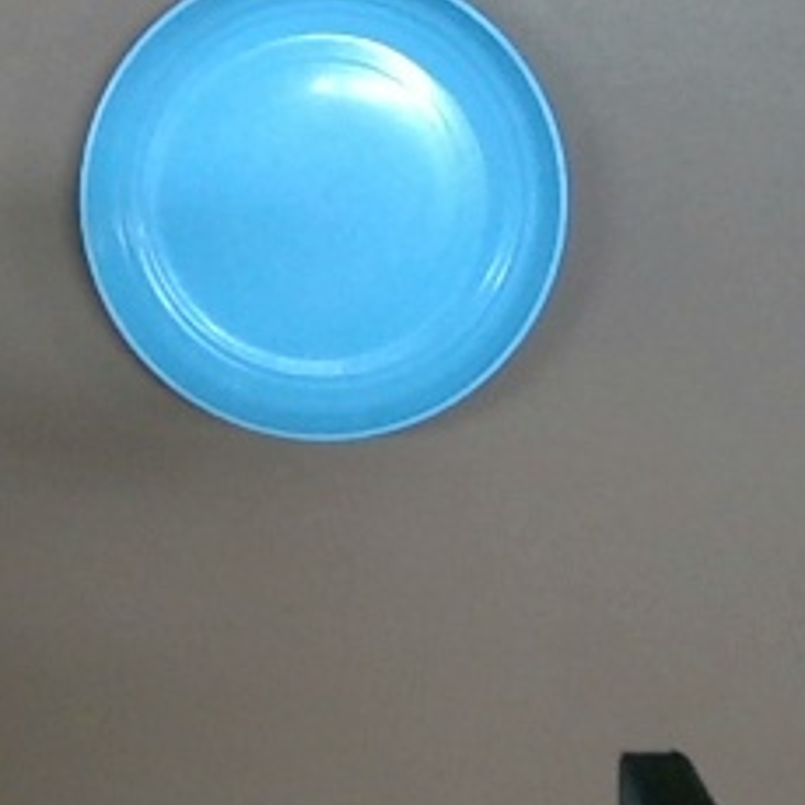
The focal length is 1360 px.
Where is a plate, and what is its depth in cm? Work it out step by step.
Pixel: (323, 180)
Endpoints: (82, 199), (565, 199)
Apparent size = 565 - 82 = 483 px
True size: about 19.6 cm
Distance = focal length * true size / apparent size = 1360 * 19.6 / 483 = 55.2 cm
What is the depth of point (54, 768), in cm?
61.8
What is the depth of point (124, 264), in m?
0.563
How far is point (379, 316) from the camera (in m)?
0.574
